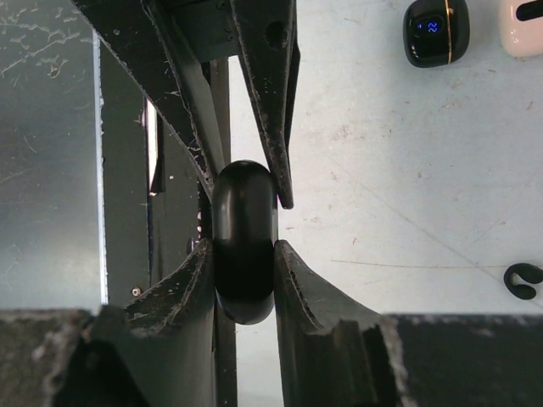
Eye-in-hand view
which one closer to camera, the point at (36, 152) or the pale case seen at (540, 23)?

The pale case seen at (540, 23) is in front.

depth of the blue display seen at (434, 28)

The camera is 0.279 metres from the blue display seen at (434, 28).

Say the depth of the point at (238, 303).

Roughly 0.138 metres from the viewpoint.

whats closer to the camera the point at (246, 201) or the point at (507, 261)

the point at (246, 201)

